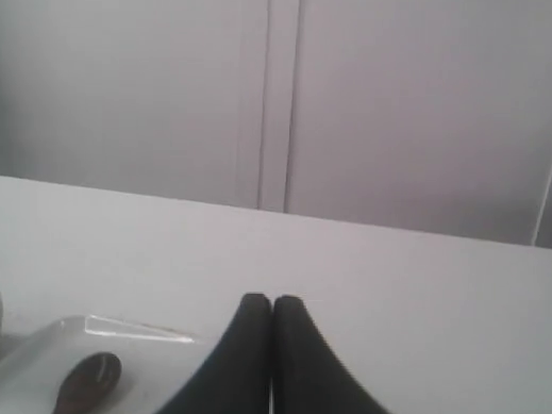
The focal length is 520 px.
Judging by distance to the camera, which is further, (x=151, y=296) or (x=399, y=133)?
(x=399, y=133)

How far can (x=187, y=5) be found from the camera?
884 mm

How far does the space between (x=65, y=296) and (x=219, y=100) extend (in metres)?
0.491

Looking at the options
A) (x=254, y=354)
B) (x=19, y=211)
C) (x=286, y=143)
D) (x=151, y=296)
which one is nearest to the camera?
(x=254, y=354)

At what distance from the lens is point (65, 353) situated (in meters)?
0.460

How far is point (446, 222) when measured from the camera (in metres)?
0.910

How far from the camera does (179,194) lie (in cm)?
102.1

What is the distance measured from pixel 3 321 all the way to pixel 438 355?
1.322 feet

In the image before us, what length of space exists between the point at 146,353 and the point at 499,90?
2.146ft

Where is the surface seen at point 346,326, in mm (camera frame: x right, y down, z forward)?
(69, 116, 518)

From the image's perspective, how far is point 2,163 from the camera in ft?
3.612

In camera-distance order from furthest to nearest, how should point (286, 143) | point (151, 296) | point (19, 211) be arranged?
point (286, 143) → point (19, 211) → point (151, 296)

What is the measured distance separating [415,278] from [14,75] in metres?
0.852

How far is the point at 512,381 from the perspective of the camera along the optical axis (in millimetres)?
446

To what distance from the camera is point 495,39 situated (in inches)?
31.11

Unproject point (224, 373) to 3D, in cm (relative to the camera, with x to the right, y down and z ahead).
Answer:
(-0.8, 2.4, 7.8)

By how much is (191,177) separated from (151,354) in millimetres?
573

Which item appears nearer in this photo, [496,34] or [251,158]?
[496,34]

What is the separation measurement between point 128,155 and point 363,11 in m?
0.514

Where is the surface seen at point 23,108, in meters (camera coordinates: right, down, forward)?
(-0.500, -0.197, 1.038)

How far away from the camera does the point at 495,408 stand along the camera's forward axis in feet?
1.366

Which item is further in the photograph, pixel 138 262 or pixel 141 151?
pixel 141 151

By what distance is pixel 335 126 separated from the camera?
893 millimetres
